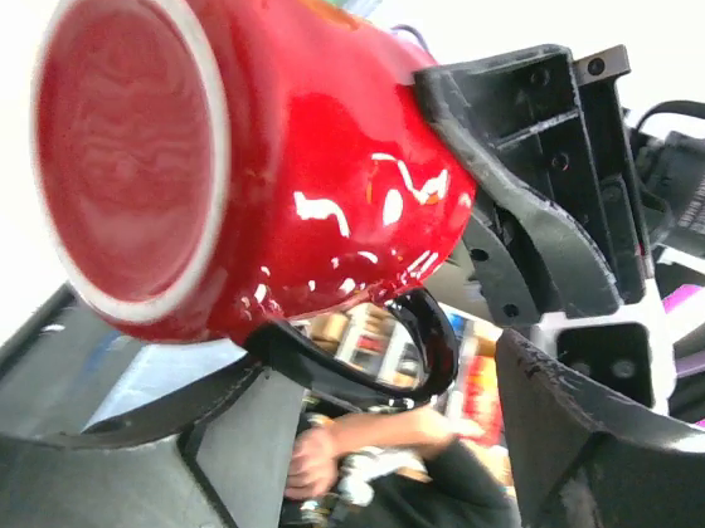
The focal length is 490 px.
* **sideways move to the black handle (mm):** left by 25
* **lateral correction for the mug (mm):** left by 25
